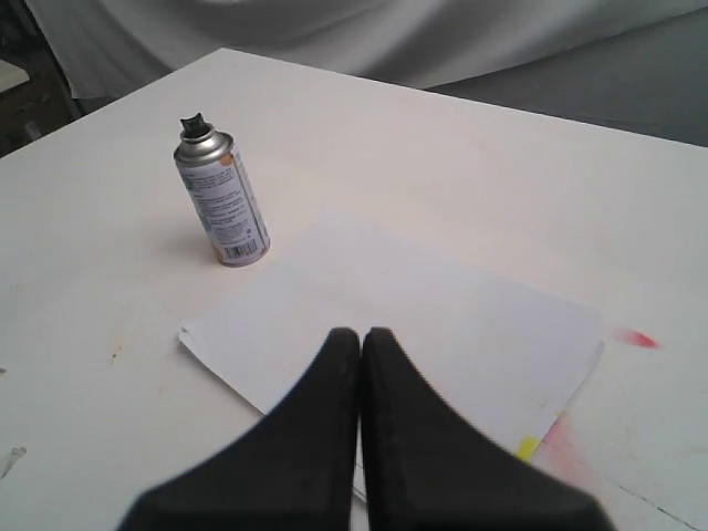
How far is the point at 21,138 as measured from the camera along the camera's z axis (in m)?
2.348

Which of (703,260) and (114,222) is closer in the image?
(703,260)

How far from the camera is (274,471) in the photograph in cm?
6.2

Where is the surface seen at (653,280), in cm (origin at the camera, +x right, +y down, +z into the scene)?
(25.8, 3.1, 47.3)

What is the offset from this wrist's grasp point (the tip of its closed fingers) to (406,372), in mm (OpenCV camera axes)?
(8, -11, -25)

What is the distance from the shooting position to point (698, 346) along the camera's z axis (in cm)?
41.8

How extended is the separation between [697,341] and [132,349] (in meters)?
0.485

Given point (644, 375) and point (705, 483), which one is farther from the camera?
point (644, 375)

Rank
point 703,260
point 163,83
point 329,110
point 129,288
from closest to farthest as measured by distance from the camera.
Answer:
point 703,260
point 129,288
point 329,110
point 163,83

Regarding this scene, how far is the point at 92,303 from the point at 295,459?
1.921ft

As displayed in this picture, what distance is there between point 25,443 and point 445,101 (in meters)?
0.637

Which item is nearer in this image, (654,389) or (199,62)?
(654,389)

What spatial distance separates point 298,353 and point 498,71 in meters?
0.759

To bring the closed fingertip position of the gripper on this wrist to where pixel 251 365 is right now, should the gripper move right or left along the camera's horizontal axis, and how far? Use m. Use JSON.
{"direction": "left", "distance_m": 0.090}

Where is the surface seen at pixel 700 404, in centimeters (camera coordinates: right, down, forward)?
(24.3, 11.1, 38.4)

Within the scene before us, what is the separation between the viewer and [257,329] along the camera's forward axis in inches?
20.11

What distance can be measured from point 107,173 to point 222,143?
0.383 meters

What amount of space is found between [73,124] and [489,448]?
41.38 inches

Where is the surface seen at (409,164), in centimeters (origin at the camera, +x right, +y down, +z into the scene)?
(7.1, -10.0, 67.9)

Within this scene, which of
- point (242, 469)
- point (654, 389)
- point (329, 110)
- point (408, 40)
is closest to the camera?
point (242, 469)

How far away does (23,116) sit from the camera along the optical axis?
2.362m

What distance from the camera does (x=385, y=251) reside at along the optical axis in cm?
56.1

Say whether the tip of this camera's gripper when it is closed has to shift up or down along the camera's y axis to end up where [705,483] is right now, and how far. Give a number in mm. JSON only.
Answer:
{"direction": "down", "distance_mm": 117}

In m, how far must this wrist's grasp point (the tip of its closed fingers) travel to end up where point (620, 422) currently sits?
0.337

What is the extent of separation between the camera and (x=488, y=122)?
0.717 metres

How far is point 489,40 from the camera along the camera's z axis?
3.256 feet

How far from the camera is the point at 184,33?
1.638 m
